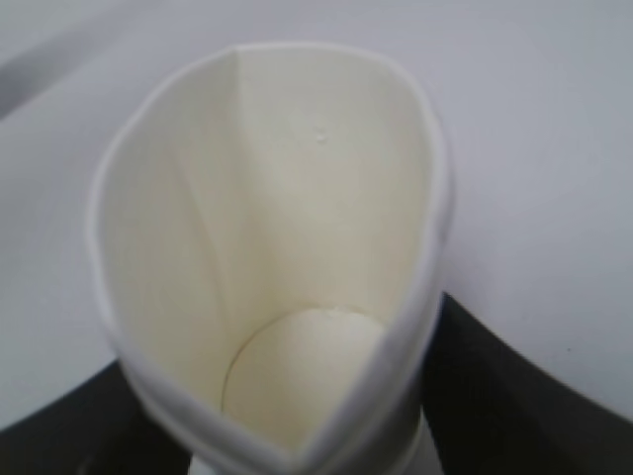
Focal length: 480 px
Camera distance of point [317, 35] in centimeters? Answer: about 31.7 cm
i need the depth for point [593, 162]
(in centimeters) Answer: about 19.7 cm
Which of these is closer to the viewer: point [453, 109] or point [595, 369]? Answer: point [595, 369]
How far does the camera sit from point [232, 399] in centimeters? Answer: about 14.5 cm
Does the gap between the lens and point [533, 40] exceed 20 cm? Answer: yes
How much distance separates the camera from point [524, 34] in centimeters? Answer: about 28.5 cm
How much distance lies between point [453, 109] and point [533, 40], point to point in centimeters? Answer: about 8.5 cm
